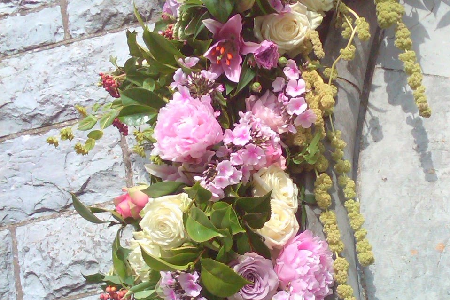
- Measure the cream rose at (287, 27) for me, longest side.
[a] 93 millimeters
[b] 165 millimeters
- a
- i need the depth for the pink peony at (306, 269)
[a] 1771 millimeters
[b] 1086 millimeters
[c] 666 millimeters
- b
